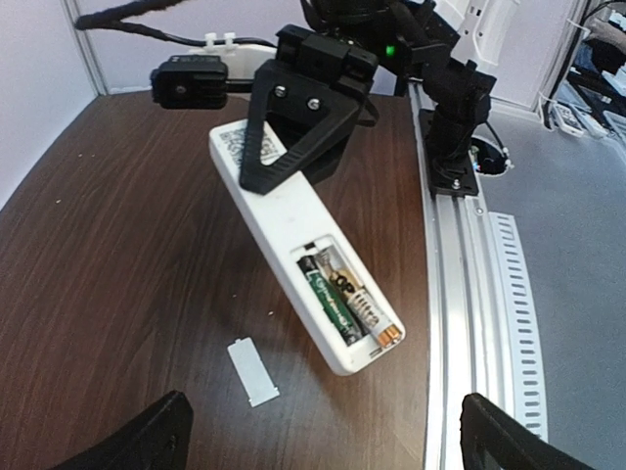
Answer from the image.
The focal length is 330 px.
**Question:** Along the gripper's pointing direction, would the dark green battery at (x=335, y=308) lie beyond a 0.028 m advance? Reply YES or NO.
**Answer:** YES.

